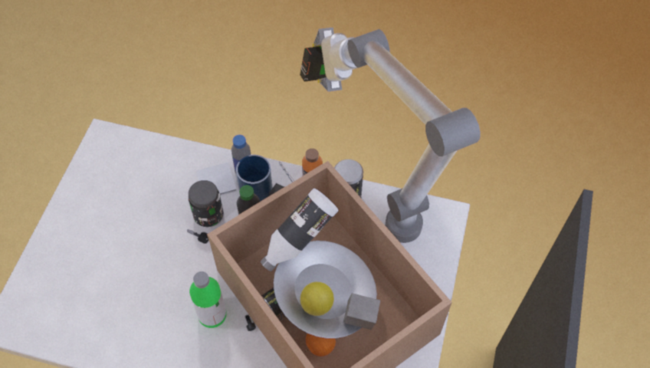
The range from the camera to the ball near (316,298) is 4.9 ft.
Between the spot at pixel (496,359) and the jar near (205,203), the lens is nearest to the jar near (205,203).
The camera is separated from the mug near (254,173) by 6.0 ft.
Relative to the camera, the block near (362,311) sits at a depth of 4.9 ft.
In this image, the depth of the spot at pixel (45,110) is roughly 9.7 ft.
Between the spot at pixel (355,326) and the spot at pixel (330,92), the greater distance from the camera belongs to the spot at pixel (330,92).
